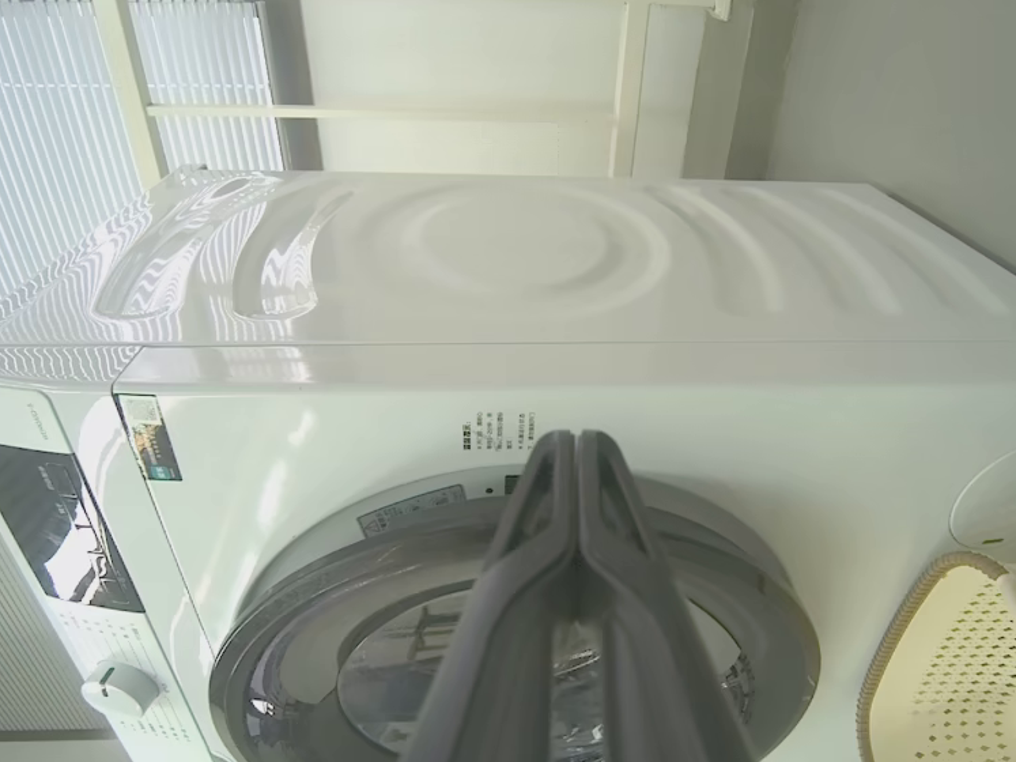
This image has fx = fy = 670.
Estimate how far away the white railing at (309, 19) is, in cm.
103.7
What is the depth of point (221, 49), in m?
1.153
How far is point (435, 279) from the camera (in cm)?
53.0
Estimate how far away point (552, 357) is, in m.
0.438
